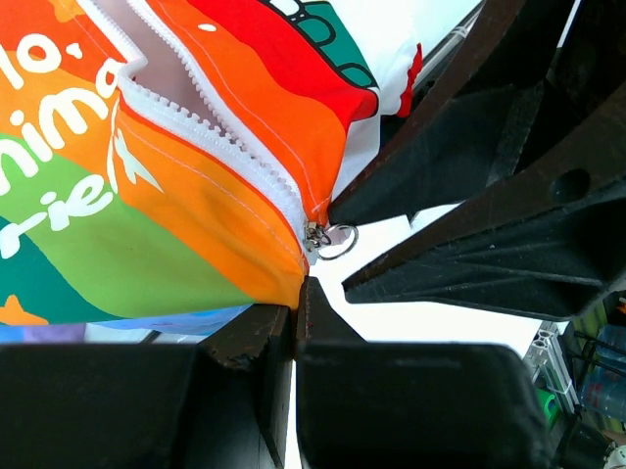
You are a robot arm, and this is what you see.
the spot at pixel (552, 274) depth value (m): 0.12
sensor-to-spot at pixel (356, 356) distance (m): 0.03
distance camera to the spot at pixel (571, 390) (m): 0.71
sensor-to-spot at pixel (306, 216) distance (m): 0.14
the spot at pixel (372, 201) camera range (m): 0.15
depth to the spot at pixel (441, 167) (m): 0.15
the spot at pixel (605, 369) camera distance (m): 2.94
